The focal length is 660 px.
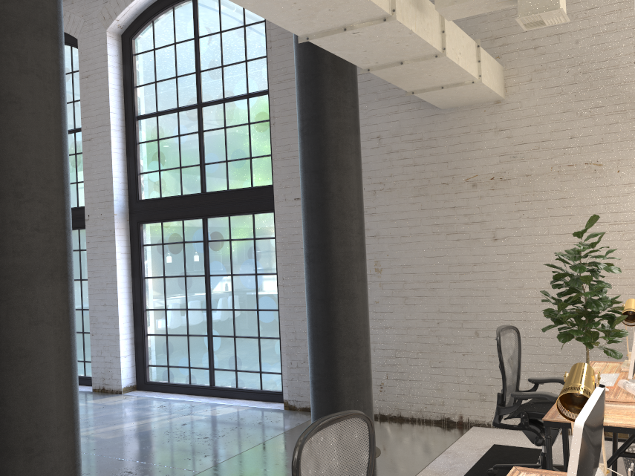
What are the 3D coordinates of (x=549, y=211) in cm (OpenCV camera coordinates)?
(204, -23, 586)

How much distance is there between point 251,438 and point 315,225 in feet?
7.14

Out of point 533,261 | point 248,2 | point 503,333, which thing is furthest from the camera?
point 533,261

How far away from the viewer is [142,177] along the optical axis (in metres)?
8.66

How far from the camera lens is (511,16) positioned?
19.7 ft

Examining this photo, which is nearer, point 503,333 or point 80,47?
point 503,333

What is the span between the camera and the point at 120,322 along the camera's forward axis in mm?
8461

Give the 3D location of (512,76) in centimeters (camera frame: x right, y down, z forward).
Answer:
(176, -145, 602)

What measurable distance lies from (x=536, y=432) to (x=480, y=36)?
11.8 ft

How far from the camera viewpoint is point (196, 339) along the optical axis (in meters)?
8.22

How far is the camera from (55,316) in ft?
9.08

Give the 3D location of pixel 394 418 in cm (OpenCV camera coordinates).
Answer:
(77, 180, 657)

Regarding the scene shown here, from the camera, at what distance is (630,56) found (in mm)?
5550

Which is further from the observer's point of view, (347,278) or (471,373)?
(471,373)

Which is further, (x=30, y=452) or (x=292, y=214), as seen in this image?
(x=292, y=214)

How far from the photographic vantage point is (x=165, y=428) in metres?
6.57

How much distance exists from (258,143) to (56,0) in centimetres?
488

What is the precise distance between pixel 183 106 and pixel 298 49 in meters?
3.23

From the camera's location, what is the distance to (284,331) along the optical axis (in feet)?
23.6

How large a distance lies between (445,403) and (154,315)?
4087 millimetres

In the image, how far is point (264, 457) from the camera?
18.1ft

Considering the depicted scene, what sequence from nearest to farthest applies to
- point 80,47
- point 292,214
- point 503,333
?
point 503,333 < point 292,214 < point 80,47

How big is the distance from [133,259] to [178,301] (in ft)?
2.97
